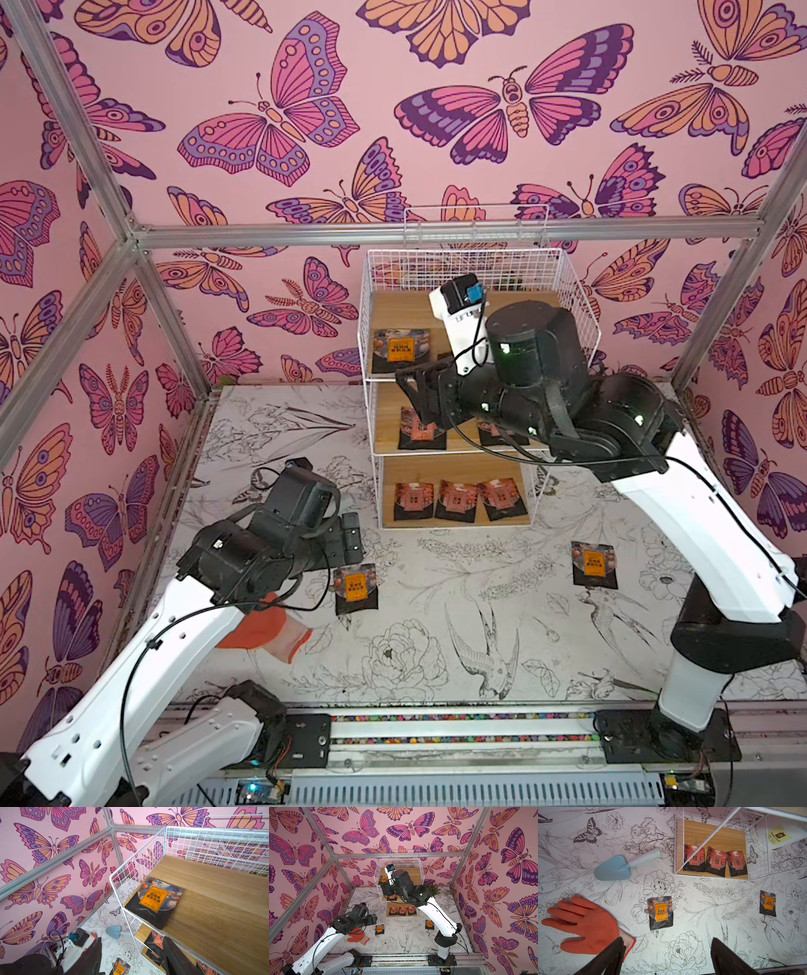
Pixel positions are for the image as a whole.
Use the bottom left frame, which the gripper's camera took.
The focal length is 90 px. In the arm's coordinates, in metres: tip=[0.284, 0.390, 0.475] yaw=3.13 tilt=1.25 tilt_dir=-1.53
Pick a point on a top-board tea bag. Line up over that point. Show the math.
Top-board tea bag: pixel (155, 900)
Where the gripper would land: (138, 955)
Error right in the image ≈ 0.036 m
Error up in the image ≈ 0.078 m
Image right, in the arm's axes = (cos(yaw), sin(yaw)) = (cos(3.13), sin(3.13)) = (-1.000, 0.012)
Image up, in the arm's axes = (-sin(yaw), cos(yaw)) = (-0.012, -1.000)
Move = error right × image right + error up × image up = 0.036 × (-1.000, 0.012) + 0.078 × (-0.012, -1.000) = (-0.037, -0.078) m
Target = tip + move = (0.284, 0.390) + (-0.037, -0.078) = (0.247, 0.312) m
Distance to move = √((-0.037)² + (-0.078)²) = 0.086 m
Already lined up (within 0.02 m)? 0.086 ≥ 0.02, so no
